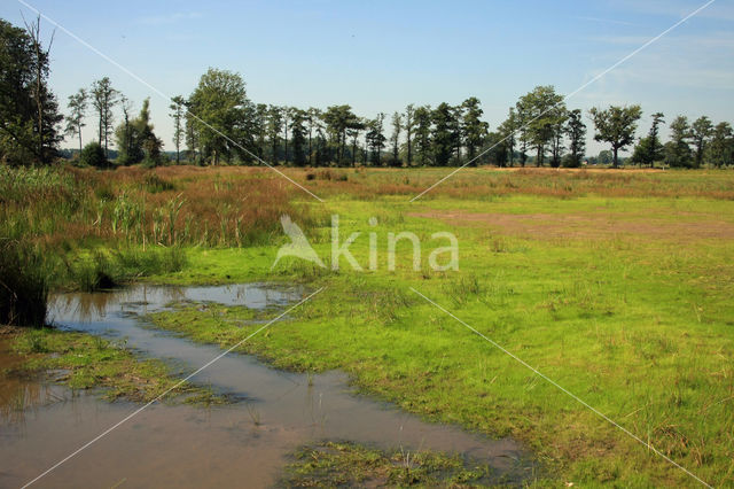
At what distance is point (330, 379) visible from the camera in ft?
19.3

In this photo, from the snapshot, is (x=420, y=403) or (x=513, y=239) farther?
(x=513, y=239)

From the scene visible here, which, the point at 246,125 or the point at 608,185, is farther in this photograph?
the point at 246,125

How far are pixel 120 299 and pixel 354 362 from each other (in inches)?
186

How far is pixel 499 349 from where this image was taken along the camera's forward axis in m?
6.53

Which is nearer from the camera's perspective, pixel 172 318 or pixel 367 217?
pixel 172 318

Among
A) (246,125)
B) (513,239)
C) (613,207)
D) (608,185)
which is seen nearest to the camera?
(513,239)

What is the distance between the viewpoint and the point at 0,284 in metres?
7.01

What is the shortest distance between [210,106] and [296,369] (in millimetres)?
62419

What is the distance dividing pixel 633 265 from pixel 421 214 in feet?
37.4

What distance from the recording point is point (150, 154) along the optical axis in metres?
59.7

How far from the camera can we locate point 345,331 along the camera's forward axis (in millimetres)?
7344

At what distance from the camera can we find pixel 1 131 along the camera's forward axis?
74.8ft

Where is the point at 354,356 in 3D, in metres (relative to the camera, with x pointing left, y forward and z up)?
(0.14, 6.47, -1.27)

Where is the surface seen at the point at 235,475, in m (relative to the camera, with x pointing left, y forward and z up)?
(0.92, 4.00, -1.63)

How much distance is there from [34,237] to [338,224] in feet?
28.3

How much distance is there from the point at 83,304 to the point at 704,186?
41.1 metres

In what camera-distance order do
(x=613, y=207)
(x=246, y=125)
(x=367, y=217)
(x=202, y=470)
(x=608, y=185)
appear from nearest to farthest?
(x=202, y=470) → (x=367, y=217) → (x=613, y=207) → (x=608, y=185) → (x=246, y=125)

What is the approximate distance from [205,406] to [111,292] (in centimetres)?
516

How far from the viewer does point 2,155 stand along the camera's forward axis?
21688 mm

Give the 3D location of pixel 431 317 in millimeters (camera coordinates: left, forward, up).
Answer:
(-881, 7734, -990)

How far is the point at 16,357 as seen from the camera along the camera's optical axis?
6.17 meters

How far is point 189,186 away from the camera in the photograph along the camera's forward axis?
2064 cm
